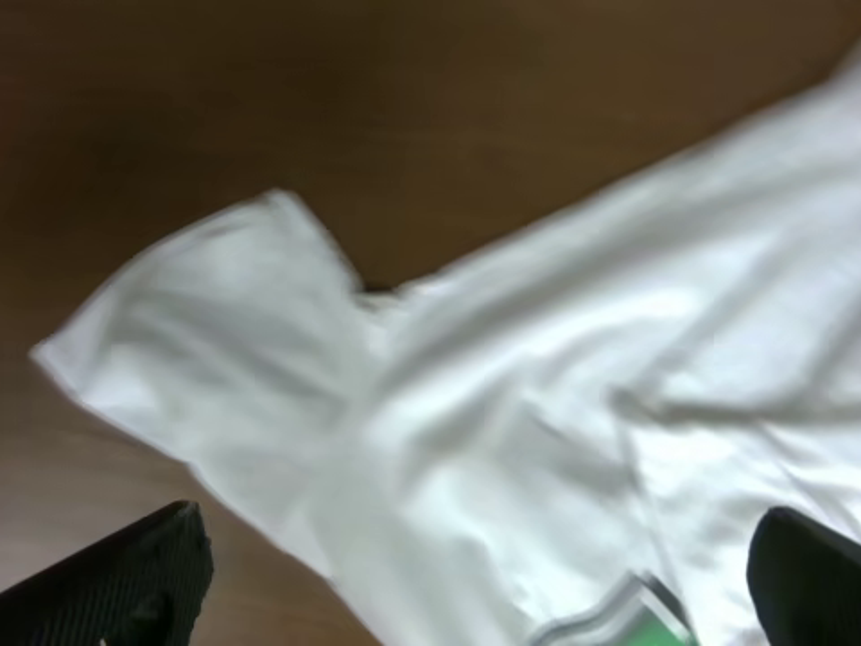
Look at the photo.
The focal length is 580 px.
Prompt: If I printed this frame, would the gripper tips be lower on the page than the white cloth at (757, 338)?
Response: yes

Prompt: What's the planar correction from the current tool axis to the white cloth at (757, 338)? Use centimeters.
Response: right 12.9 cm and down 4.9 cm

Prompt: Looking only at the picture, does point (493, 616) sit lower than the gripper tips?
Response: yes

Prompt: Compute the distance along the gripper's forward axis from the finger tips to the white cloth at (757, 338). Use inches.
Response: 6.8 in

